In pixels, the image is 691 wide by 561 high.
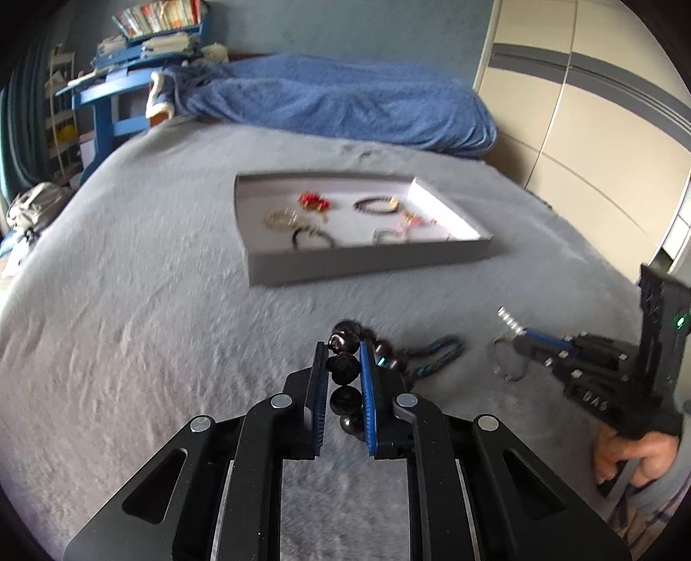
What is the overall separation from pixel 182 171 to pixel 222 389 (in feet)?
1.398

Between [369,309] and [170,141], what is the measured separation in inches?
26.21

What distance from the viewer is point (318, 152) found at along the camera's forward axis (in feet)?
1.816

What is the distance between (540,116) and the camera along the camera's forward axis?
1029 mm

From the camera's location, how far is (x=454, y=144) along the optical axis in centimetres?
87.7

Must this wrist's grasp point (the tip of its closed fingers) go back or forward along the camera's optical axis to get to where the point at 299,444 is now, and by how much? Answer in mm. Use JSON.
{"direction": "back", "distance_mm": 68}

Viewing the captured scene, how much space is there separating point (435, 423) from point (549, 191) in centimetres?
165.2

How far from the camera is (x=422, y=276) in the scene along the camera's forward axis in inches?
10.68

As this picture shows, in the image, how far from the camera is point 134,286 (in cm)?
18.6

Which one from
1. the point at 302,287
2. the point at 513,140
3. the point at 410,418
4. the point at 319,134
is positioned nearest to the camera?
the point at 410,418

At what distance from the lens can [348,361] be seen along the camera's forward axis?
0.370ft

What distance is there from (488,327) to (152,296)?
1.021ft

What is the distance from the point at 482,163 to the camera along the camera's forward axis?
946 millimetres

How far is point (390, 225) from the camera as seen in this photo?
34.2 cm

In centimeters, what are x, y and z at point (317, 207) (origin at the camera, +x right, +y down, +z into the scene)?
(-3.8, -10.2, 33.8)

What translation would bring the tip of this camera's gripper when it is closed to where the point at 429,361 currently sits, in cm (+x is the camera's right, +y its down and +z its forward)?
(6.5, 2.4, 6.2)

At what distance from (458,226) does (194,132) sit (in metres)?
0.770

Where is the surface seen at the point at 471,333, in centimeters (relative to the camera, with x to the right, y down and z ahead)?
(11.5, 4.4, 22.3)

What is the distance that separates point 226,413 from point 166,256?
6.98 inches

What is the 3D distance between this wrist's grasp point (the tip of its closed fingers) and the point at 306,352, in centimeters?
5.9

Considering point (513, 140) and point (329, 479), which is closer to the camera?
point (329, 479)

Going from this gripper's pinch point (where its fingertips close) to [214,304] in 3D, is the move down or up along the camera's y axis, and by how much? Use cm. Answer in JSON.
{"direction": "up", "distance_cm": 2.0}

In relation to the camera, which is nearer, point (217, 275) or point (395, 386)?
point (395, 386)

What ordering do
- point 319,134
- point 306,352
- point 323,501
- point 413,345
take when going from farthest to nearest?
point 319,134 → point 413,345 → point 306,352 → point 323,501

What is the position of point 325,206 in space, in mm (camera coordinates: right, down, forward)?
(-27, -104, 343)

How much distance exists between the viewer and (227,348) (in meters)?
0.170

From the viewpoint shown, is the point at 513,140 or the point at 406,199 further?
the point at 513,140
